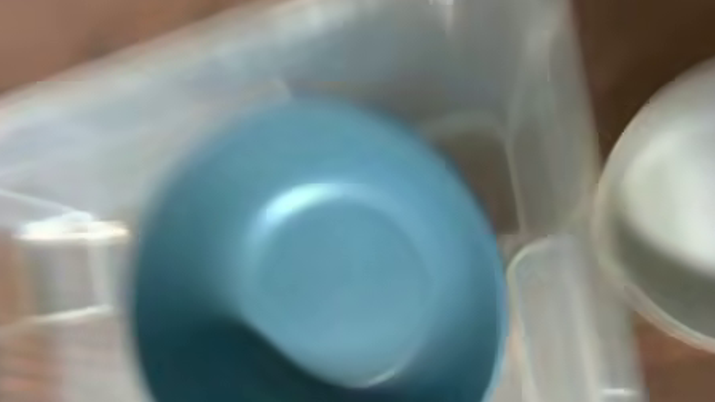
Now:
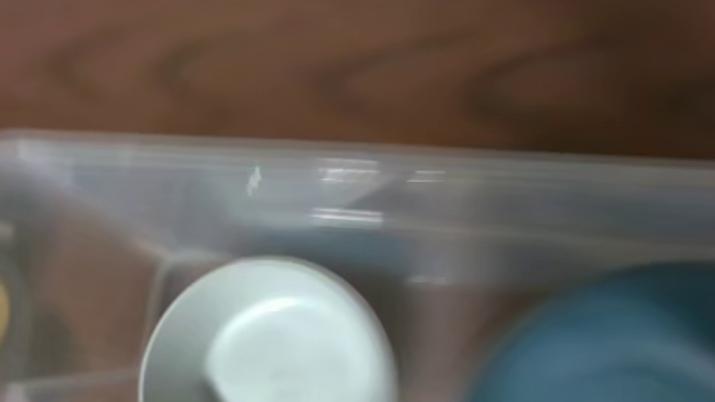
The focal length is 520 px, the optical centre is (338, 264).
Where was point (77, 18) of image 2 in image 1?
out of view
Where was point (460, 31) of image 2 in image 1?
out of view
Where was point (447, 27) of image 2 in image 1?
out of view
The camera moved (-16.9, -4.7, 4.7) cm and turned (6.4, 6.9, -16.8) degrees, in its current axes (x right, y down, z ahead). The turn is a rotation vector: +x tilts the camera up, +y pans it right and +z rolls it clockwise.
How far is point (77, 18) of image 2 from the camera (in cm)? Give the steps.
In image 1: out of view, so can't triangulate
Depth ≈ 35.8 cm
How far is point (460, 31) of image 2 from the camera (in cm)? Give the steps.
In image 1: out of view, so can't triangulate
Depth ≈ 30.6 cm
